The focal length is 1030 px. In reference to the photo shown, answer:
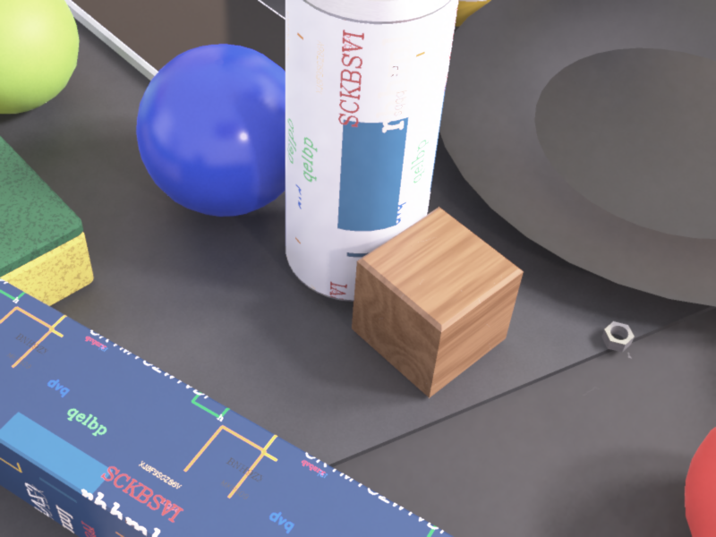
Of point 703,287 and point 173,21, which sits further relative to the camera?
point 173,21

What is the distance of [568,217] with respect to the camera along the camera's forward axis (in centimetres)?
41.3

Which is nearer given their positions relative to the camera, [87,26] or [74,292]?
[74,292]

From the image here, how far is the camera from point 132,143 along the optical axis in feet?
1.459

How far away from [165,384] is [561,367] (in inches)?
5.77

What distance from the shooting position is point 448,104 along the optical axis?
44.8cm

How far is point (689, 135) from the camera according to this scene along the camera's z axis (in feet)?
1.514

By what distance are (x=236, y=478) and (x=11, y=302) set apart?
10.1 centimetres

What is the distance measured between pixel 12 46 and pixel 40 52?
11 millimetres

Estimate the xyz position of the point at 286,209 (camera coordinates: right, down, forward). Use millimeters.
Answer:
(-26, -22, 380)

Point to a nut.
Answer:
[620, 331]

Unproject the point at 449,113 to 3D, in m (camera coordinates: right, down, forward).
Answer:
(0.040, -0.067, 0.444)

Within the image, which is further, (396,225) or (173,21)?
(173,21)

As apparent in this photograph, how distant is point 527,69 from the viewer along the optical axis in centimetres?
48.1

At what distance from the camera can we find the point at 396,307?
349 mm

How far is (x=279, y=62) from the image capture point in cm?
47.4

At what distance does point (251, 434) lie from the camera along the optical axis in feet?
1.016

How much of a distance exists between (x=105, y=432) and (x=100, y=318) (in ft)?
0.270
